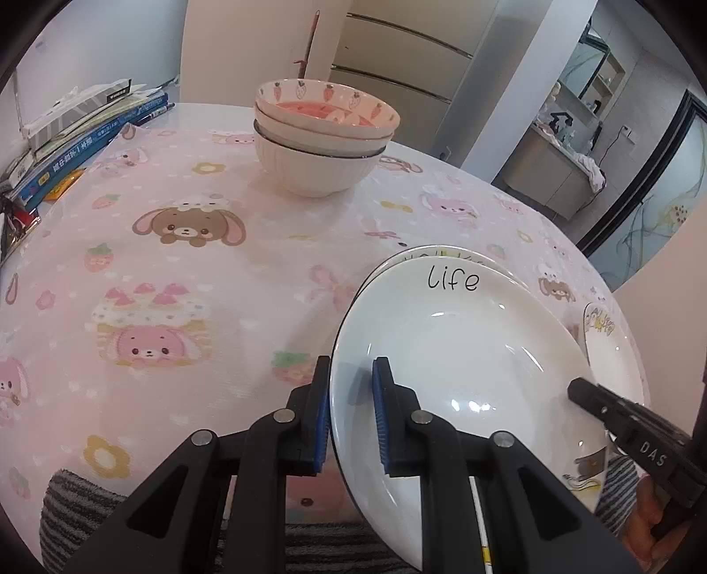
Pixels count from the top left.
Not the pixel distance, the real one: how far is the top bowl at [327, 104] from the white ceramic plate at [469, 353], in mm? 262 millimetres.
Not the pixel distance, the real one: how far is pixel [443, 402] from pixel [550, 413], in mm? 101 millimetres.
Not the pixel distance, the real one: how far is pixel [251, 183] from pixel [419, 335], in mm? 197 millimetres.
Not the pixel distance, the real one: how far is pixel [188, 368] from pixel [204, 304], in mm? 42 millimetres.
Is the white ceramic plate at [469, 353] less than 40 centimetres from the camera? Yes.
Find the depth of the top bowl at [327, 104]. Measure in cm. 22.5 centimetres.
